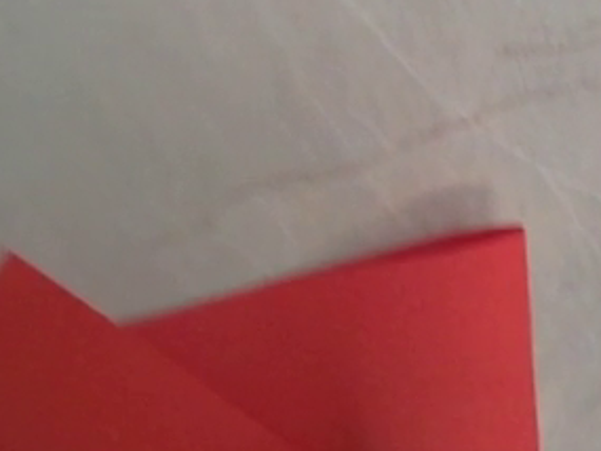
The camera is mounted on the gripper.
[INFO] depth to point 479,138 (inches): 4
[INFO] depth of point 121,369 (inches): 3
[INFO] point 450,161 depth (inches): 4
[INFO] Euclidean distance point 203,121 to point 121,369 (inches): 1
